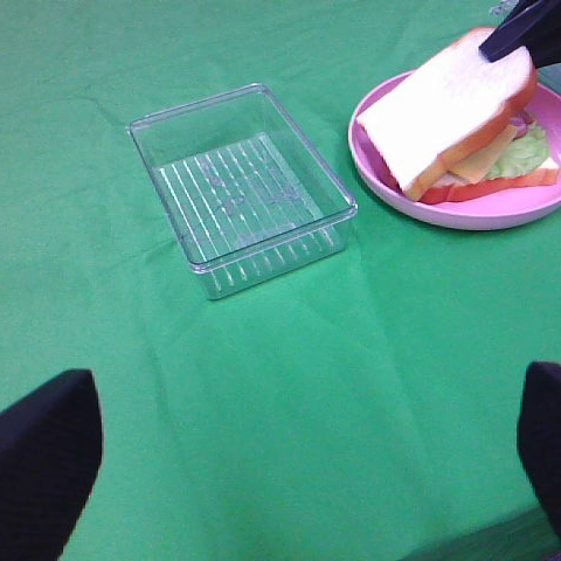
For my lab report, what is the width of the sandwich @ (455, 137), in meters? 0.127 meters
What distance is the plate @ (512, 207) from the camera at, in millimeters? 484 millimeters
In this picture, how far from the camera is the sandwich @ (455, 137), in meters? 0.460 meters
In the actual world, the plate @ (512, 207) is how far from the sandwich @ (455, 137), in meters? 0.080 meters
